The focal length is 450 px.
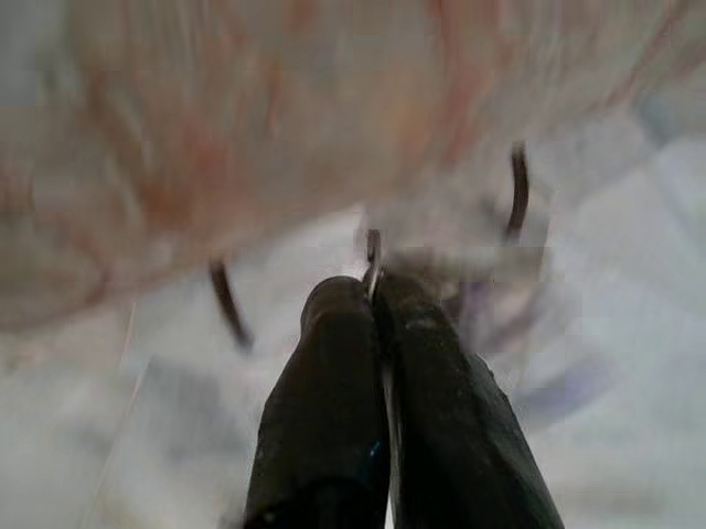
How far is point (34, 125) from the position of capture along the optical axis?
0.235 metres

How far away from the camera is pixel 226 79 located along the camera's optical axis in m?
0.258

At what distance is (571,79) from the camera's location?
0.425m

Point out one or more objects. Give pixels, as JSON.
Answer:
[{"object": "thin metal key ring", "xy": [374, 259]}]

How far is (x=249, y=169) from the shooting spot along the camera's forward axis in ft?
1.140

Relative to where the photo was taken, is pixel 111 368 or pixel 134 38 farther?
pixel 111 368

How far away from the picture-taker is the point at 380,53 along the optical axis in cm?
28.9

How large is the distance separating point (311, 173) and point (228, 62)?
151 millimetres

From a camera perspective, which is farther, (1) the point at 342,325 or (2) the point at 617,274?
(2) the point at 617,274

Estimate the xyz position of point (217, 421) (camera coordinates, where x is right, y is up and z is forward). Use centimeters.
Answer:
(-20.3, -24.3, 67.3)

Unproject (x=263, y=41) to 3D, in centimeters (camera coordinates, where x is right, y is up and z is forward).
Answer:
(-4.9, 12.2, 24.4)

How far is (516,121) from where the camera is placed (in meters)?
0.459

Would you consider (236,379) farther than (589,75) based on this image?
Yes

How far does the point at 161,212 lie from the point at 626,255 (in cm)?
74.9

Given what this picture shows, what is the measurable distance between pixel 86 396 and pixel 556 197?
0.855 metres

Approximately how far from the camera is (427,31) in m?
0.288

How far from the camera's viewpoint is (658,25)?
39.8 cm

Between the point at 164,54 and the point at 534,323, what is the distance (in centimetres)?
65.9
